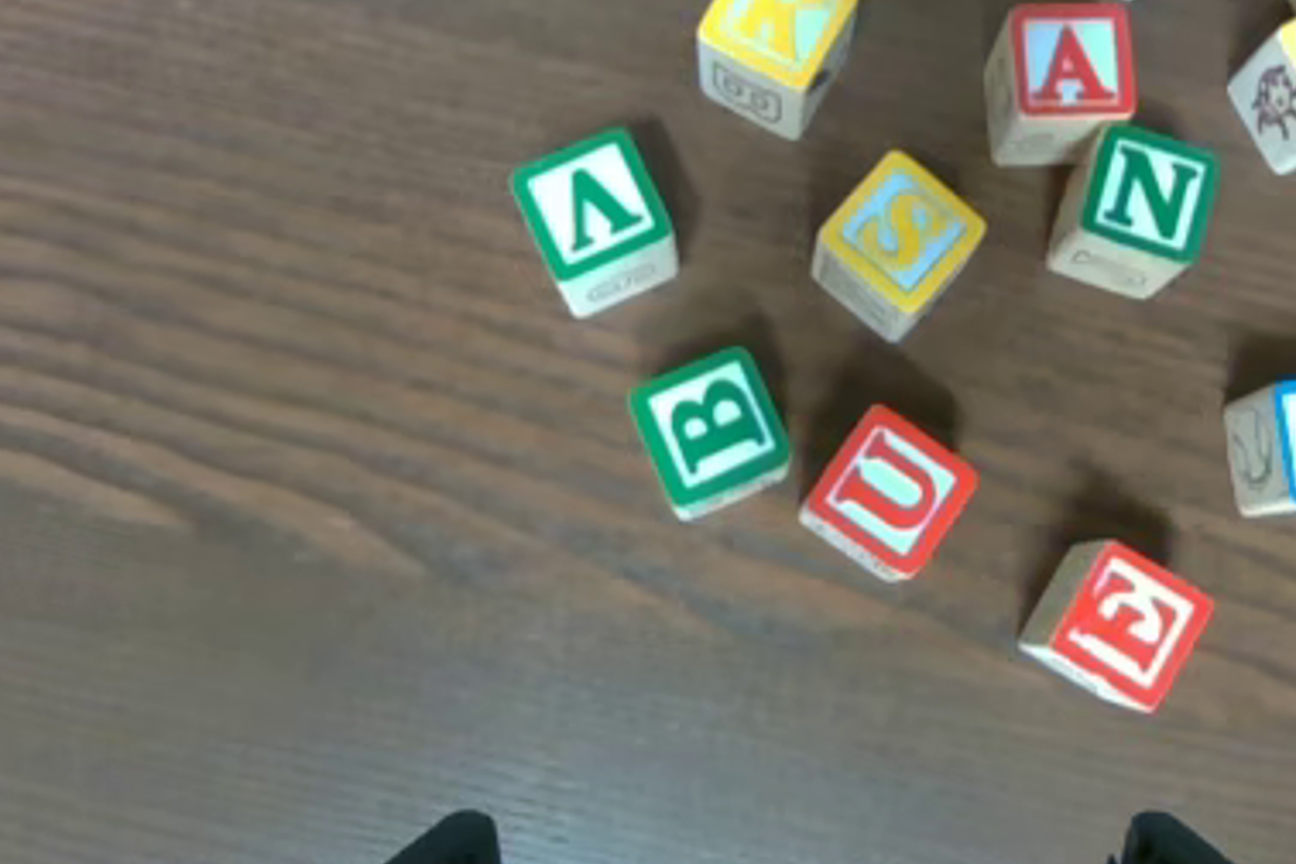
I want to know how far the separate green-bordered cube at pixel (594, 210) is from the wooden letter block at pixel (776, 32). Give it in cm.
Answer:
about 6.2 cm
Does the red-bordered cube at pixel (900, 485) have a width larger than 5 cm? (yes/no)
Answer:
no
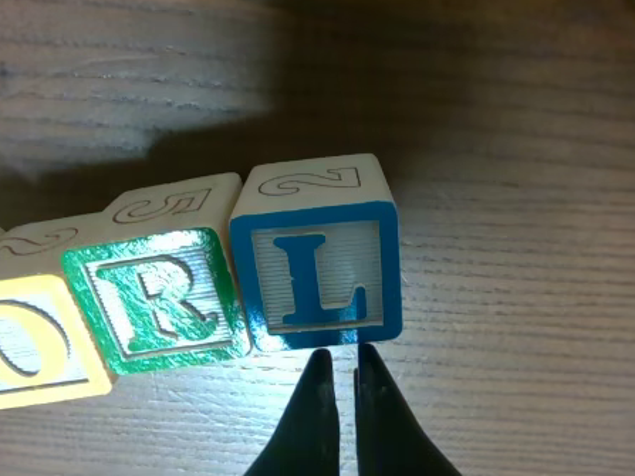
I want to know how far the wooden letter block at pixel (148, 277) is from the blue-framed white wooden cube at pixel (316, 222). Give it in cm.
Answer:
about 3.2 cm
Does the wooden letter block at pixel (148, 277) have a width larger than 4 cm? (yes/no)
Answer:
no
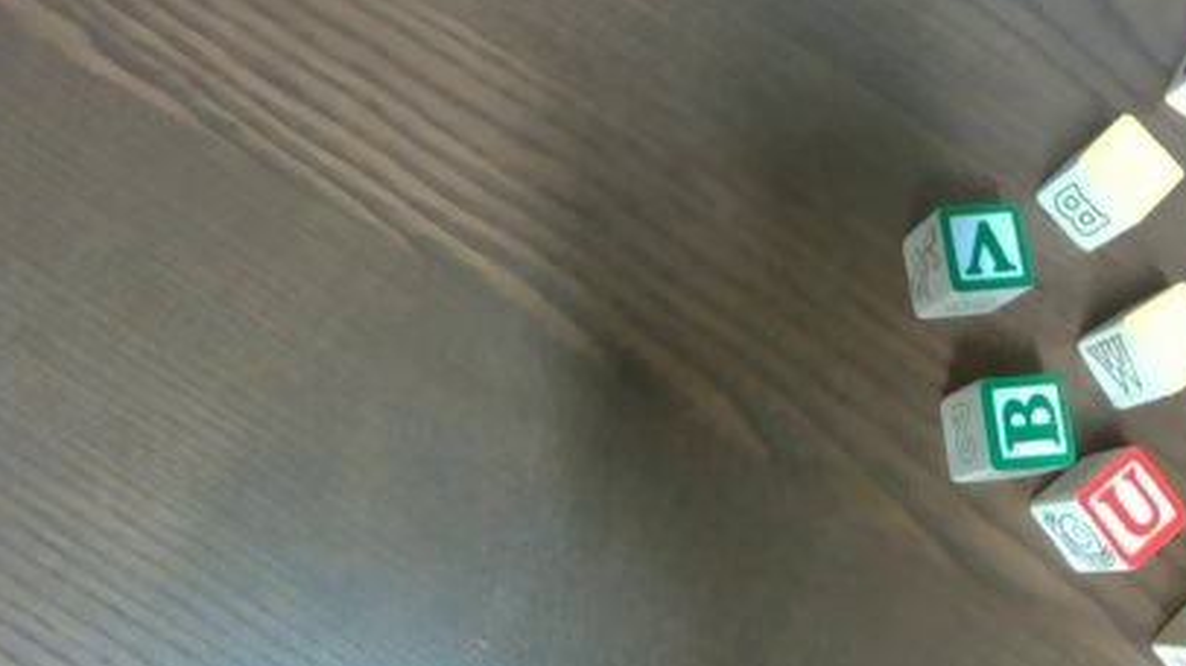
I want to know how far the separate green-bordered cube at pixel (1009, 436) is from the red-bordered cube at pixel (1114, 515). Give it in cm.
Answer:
about 4.3 cm
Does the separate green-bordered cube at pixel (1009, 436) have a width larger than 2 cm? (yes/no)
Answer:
yes
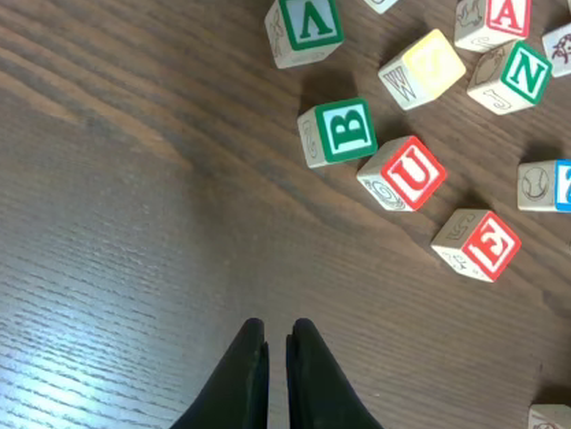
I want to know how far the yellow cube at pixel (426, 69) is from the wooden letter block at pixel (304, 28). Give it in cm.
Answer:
about 7.2 cm
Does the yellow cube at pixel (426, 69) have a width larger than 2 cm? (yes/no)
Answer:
yes
